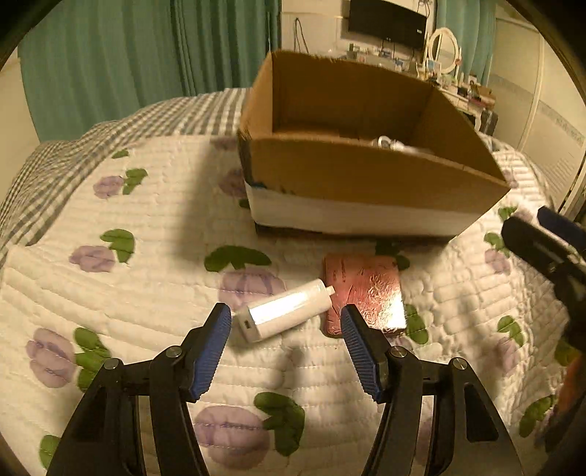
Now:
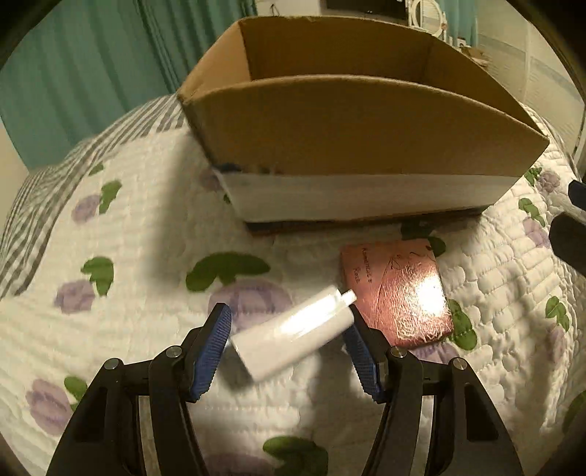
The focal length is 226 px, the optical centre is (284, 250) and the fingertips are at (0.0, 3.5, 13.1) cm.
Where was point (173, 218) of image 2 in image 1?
[195, 211]
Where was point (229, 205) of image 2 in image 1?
[245, 210]
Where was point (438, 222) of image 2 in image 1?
[407, 244]
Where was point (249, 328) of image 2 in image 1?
[251, 305]
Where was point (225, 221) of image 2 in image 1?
[239, 222]
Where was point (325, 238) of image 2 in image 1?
[314, 246]
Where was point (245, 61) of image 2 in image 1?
[273, 87]
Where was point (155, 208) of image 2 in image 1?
[179, 200]
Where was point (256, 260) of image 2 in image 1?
[261, 254]
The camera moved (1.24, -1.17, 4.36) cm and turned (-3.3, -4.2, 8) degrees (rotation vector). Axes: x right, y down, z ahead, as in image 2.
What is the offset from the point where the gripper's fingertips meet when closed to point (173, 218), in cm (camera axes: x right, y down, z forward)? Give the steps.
Match in image 1: (195, 211)
Lens distortion: too large to triangulate
Depth ≈ 16.0 cm
Right of the camera ≈ -8.7 cm
Down from the camera ≈ -2.6 cm
From the fingertips = (right, down, depth) − fingertips = (-8.7, -2.6, 16.0) − (0.0, 3.5, 13.1) = (-8.7, -6.1, 2.9) cm
If I closed now, would that point be between the fingertips? no
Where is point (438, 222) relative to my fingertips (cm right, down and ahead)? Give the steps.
Match in image 1: (407, 244)
Lens distortion: too large to triangulate
Depth ≈ 14.3 cm
Right of the camera ≈ 11.8 cm
Down from the camera ≈ -2.1 cm
From the fingertips = (right, down, depth) − fingertips = (11.8, -2.1, 14.3) − (0.0, 3.5, 13.1) = (11.8, -5.6, 1.2) cm
If I closed now, would that point be between the fingertips? no
